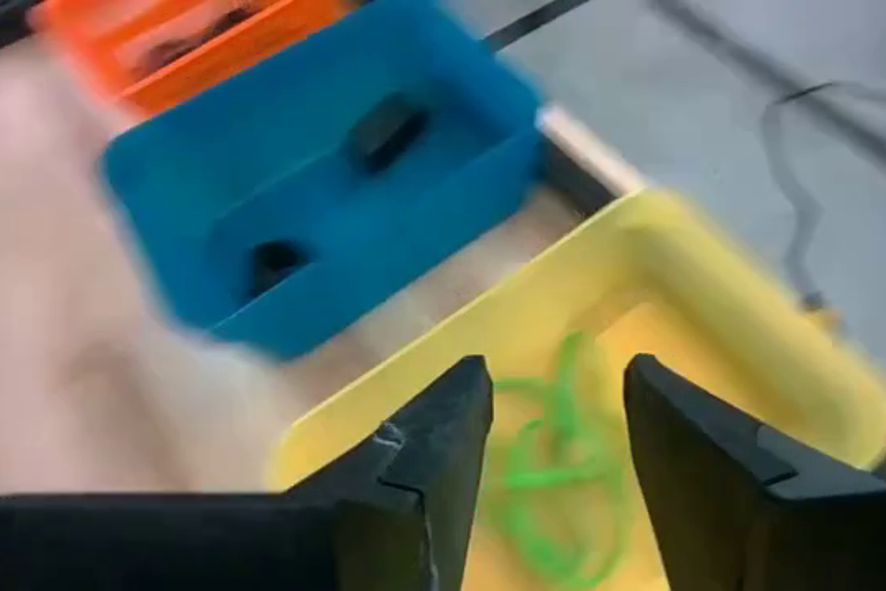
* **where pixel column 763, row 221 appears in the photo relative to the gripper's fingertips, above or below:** above
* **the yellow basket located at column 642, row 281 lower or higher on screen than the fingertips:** higher
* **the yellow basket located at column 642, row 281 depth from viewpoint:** 25.9 centimetres
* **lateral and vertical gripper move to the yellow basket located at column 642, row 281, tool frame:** 5.1 centimetres to the right, 3.2 centimetres down
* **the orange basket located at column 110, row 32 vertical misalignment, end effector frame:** 9.2 centimetres up
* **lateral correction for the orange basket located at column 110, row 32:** left
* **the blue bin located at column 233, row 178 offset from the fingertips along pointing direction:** 20.4 centimetres
